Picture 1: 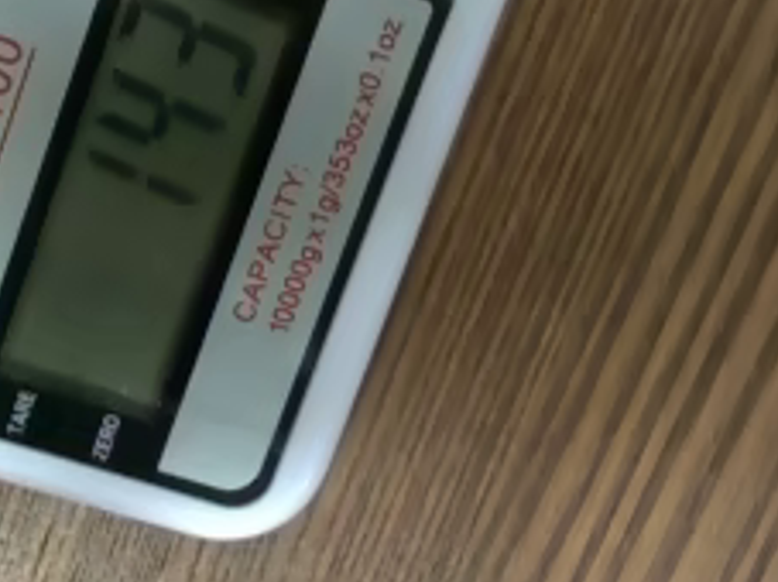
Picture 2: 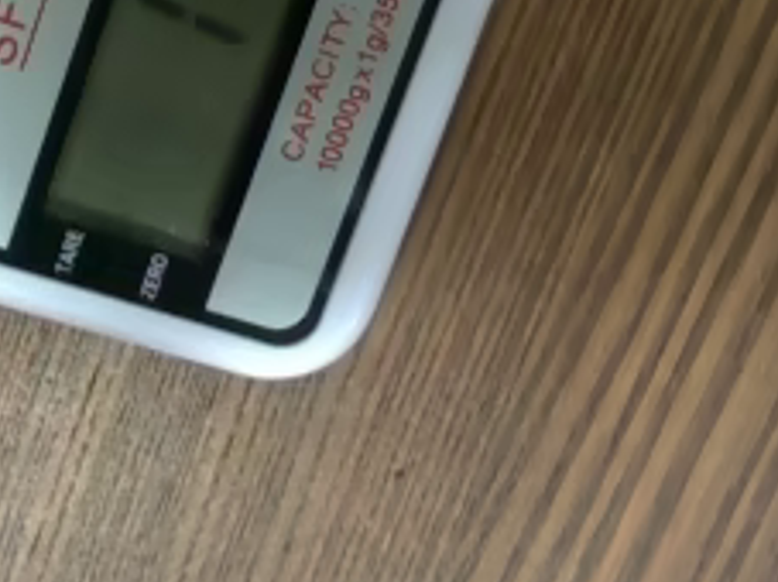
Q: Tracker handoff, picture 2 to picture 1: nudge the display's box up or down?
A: down
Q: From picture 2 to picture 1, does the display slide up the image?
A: no
